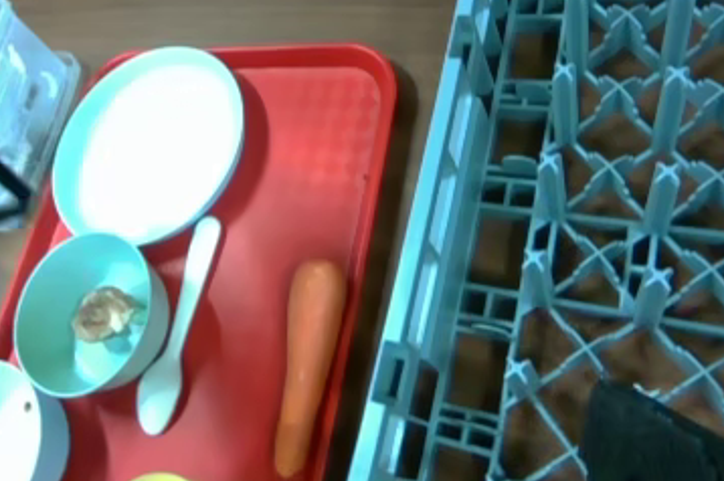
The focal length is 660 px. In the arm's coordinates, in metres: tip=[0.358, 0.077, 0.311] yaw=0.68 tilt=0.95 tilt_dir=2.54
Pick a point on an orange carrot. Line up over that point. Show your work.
Orange carrot: pixel (314, 312)
Where the gripper would land: (486, 476)
Offset right in the picture ≈ -0.089 m
Offset up in the picture ≈ 0.094 m
Picture right, in the arm's axes = (cos(yaw), sin(yaw)) = (cos(0.68), sin(0.68)) = (0.778, 0.629)
Picture up, in the arm's axes = (-sin(yaw), cos(yaw)) = (-0.629, 0.778)
Move = offset right × picture right + offset up × picture up = -0.089 × (0.778, 0.629) + 0.094 × (-0.629, 0.778) = (-0.128, 0.017) m
Target = tip + move = (0.358, 0.077) + (-0.128, 0.017) = (0.230, 0.094) m
Length of the move = √((-0.128)² + 0.017²) = 0.129 m
Lined up to begin with (within 0.02 m)? 0.129 ≥ 0.02, so no
